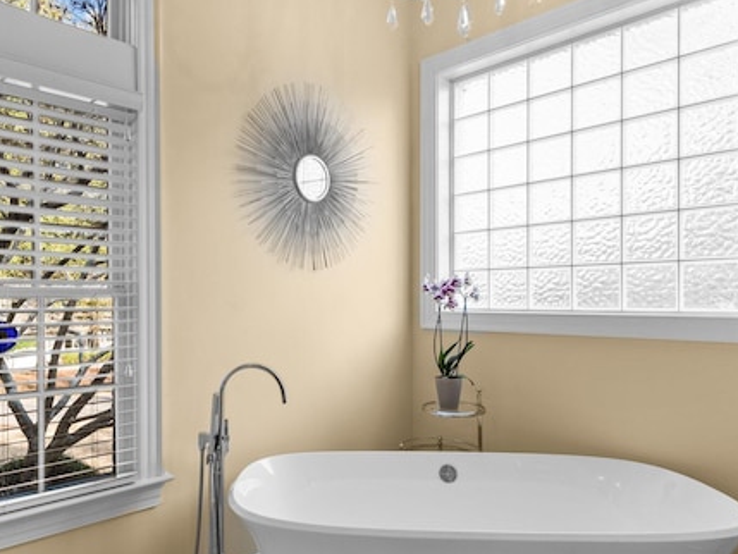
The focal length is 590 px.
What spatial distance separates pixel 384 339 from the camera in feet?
9.46

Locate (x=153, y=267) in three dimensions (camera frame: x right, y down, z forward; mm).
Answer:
(-731, -32, 1941)

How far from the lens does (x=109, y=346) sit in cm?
186

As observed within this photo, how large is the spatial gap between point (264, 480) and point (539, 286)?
147cm

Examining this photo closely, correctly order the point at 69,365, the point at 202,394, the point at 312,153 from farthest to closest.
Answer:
the point at 312,153 > the point at 202,394 > the point at 69,365

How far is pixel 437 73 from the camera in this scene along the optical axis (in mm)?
2943

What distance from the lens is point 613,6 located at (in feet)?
8.01

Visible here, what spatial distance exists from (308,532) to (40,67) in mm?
1544

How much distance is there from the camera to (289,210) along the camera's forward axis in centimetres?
244

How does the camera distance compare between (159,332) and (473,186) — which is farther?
(473,186)

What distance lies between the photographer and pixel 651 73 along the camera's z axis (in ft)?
8.09

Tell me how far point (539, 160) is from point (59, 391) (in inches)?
85.4

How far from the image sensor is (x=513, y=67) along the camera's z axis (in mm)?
2829

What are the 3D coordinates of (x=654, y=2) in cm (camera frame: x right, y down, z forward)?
(104, -101, 239)

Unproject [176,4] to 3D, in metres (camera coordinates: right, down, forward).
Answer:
(-0.68, -0.95, 2.05)

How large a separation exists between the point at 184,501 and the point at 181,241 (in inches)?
36.6

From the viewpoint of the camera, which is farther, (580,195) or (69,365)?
(580,195)

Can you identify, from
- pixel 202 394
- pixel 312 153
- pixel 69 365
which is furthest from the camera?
pixel 312 153

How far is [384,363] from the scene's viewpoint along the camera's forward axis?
9.45 feet

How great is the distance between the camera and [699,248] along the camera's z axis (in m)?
2.32

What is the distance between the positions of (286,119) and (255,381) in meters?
1.07

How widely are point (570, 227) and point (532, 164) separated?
0.34 meters

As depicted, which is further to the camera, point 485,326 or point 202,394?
point 485,326
